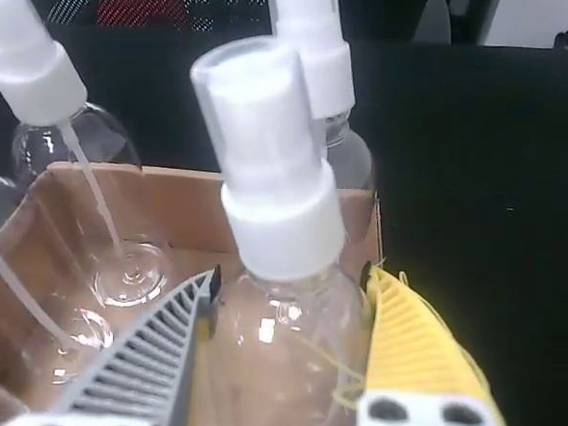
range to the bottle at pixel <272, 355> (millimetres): 105
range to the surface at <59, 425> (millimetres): 68
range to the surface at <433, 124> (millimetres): 325
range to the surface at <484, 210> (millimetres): 269
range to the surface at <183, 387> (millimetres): 87
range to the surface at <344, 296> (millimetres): 108
